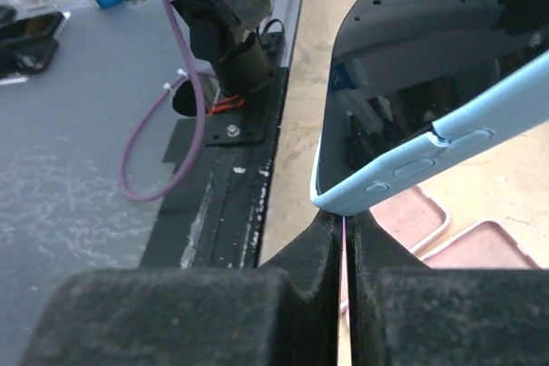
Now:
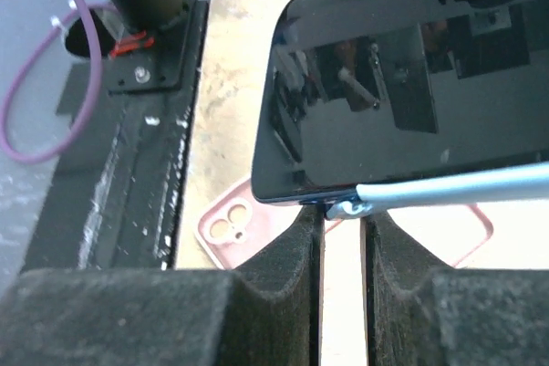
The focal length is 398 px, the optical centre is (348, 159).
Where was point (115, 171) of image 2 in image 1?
[207, 211]
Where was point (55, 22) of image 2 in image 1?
[166, 86]
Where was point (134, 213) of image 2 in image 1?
[221, 248]
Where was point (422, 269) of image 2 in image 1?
on the gripper
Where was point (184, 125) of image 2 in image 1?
[266, 174]
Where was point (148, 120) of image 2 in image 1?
[235, 169]
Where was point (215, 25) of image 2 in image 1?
[294, 88]
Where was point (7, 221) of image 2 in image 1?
[121, 249]
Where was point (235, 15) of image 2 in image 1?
[312, 80]
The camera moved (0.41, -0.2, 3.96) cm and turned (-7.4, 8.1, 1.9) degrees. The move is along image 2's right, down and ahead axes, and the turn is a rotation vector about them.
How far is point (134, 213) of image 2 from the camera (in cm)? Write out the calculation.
In image 1: (221, 248)
Lens distortion: small
With the camera's turn undone = (221, 248) rotated by (7.4, -8.1, -1.9) degrees = (162, 204)
Parallax in x = 162 - 134 = 28 px
Pixels from centre = 162 - 348 = -186 px
Depth = (focal length · move right - pixels from centre · move ahead) / parallax = (398 · 0.41 - (-186) · 3.96) / 28 = (163.18 - (-736.56)) / 28 = 899.74 / 28 = 32.1 cm
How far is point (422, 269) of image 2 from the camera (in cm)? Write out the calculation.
In image 1: it moves with the camera, so can't triangulate
Estimated depth ≈ 7.7 cm
